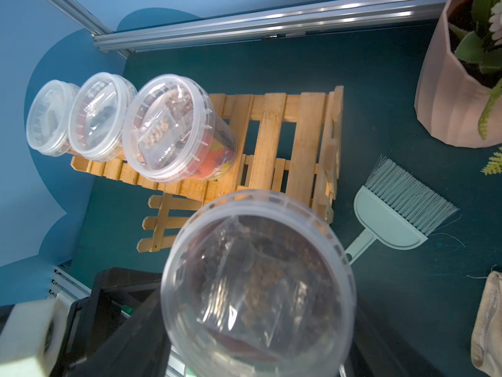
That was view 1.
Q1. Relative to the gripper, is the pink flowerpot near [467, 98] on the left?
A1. no

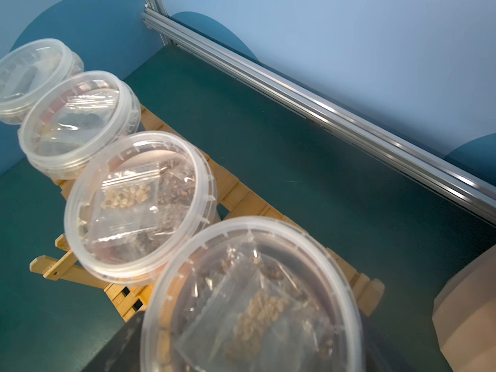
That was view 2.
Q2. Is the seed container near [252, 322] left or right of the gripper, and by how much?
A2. 0.4 centimeters to the right

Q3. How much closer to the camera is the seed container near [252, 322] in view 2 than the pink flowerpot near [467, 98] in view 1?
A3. 14.7 centimeters

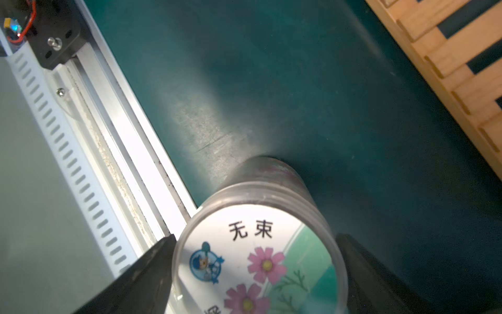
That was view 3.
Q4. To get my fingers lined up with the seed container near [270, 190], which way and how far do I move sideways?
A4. 0.9 centimeters to the right

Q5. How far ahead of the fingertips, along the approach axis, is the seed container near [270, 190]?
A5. roughly 0.7 centimeters

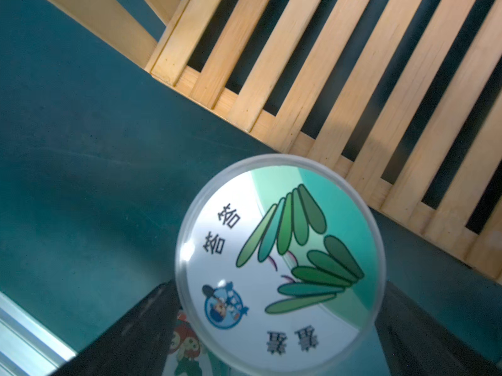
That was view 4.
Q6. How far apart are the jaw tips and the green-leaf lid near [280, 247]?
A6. roughly 2.9 centimeters

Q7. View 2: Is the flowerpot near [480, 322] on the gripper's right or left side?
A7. right

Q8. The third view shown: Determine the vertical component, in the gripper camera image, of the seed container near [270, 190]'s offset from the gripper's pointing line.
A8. 3.1 centimeters up

